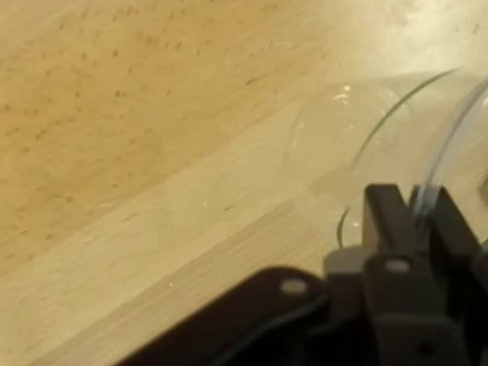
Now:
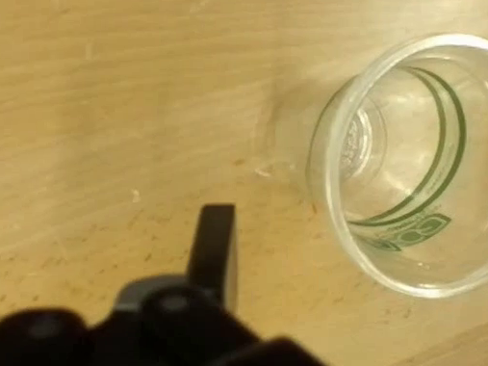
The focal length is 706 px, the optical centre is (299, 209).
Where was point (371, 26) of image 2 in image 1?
out of view
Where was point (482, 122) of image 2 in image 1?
out of view
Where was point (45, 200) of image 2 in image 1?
out of view
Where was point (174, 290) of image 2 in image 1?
on the gripper
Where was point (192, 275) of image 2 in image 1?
on the gripper
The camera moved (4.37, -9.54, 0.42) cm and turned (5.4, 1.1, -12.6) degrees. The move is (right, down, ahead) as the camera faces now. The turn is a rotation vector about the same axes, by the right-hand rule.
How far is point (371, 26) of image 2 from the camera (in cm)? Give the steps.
Match in image 1: out of view, so can't triangulate
Depth by eye ≈ 34.8 cm
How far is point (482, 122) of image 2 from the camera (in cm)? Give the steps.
Match in image 1: out of view, so can't triangulate
Depth by eye ≈ 37.6 cm
